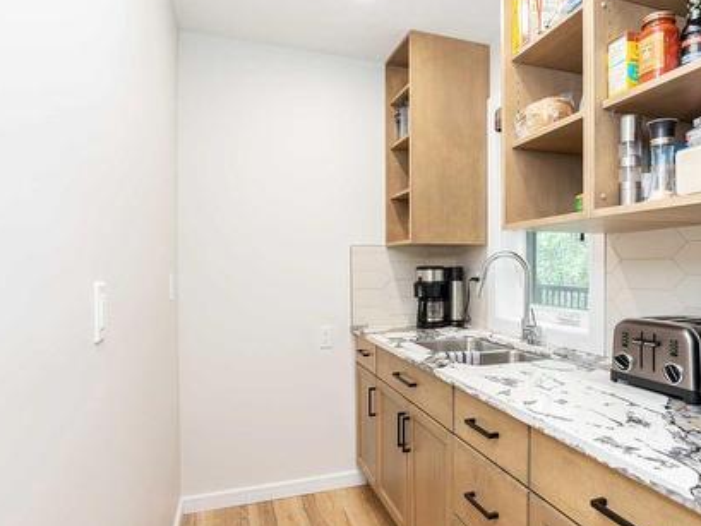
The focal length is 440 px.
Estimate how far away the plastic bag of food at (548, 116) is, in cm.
147.4
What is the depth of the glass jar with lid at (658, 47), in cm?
107.8
